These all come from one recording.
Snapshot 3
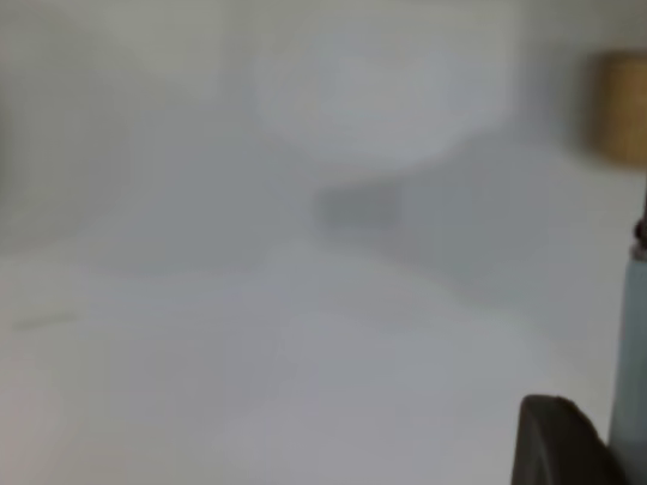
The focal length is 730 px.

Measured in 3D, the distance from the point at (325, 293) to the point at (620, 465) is 5.9 inches.
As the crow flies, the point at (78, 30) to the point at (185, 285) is 3.6 inches.
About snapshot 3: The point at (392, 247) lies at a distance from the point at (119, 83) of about 4.1 inches.
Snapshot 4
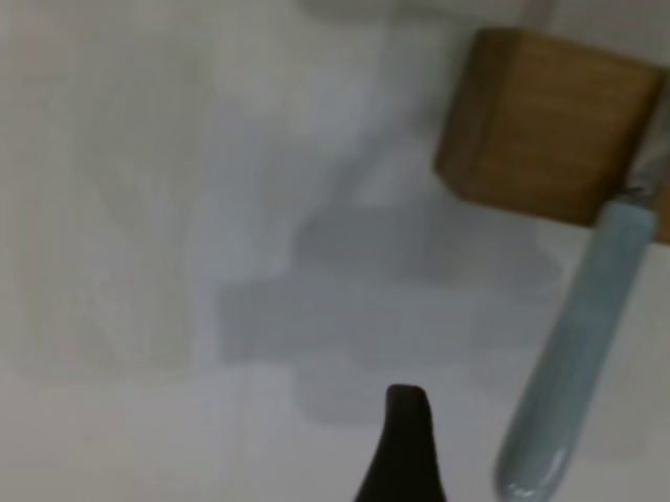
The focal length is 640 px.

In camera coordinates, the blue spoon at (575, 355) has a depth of 4.8 inches.
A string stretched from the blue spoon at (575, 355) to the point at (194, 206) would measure 3.6 inches.
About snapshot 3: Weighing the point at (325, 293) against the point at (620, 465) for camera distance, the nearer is the point at (620, 465).
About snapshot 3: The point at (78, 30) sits 9.1 inches from the camera.
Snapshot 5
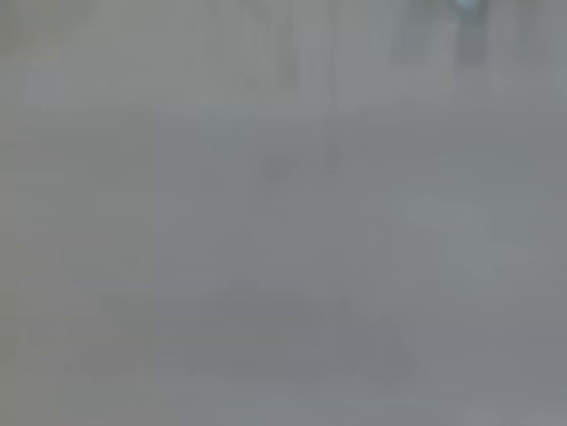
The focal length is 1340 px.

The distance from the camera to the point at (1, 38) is 23.5 inches.
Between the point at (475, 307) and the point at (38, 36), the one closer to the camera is the point at (475, 307).
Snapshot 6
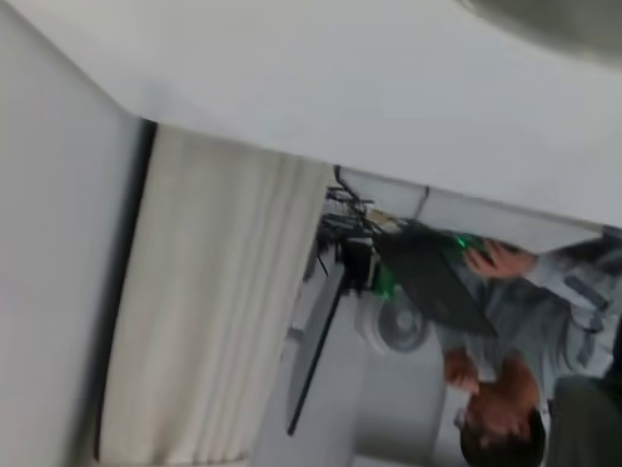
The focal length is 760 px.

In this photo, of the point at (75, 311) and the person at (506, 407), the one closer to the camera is the point at (75, 311).
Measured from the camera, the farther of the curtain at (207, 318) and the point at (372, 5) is the curtain at (207, 318).
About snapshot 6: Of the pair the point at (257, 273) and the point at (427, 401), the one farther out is the point at (427, 401).
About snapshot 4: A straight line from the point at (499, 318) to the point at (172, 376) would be 3.5 inches long.
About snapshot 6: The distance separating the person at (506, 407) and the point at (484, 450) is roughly 5.3 inches.
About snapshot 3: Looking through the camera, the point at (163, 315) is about 10.4 inches away.
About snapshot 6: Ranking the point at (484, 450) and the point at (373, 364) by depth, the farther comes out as the point at (373, 364).
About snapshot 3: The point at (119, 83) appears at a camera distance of 9.3 inches.
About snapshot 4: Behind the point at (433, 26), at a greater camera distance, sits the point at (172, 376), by 0.9 inches.
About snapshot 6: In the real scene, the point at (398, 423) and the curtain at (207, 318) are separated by 109.4 inches, point to point.
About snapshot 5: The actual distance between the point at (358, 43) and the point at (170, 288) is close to 5.4 inches.
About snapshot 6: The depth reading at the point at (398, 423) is 134.9 inches.
